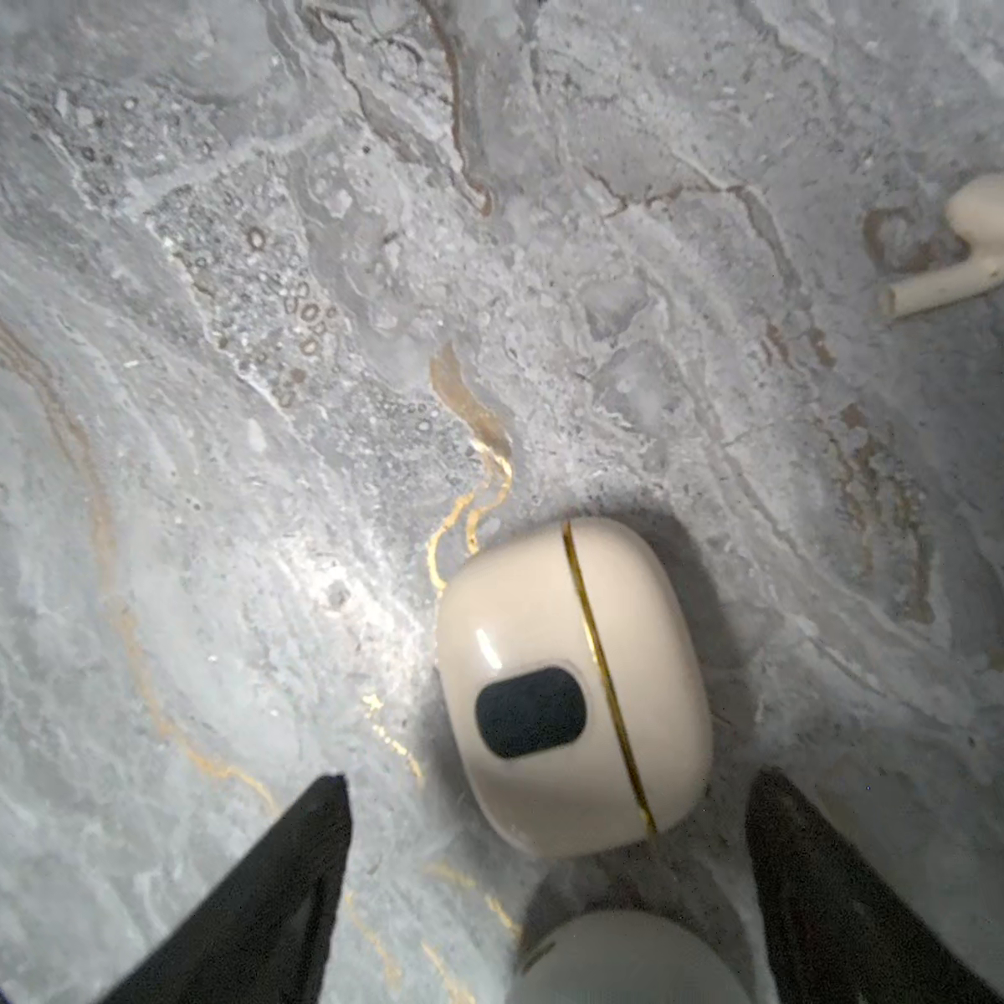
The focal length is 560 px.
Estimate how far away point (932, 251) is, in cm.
11.1
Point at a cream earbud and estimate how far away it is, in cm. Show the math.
Position in the image: (990, 242)
Edge pixels: (947, 202), (998, 287)
Size in the image = sqrt((998 - 947)**2 + (287 - 202)**2) = 99 px
True size ~ 1.8 cm
Depth = focal length * true size / size in the image = 560 * 1.8 / 99 = 10.2 cm
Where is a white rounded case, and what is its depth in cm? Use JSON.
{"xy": [625, 957], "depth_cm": 9.7}
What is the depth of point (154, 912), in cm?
12.5
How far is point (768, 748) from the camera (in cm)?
11.2
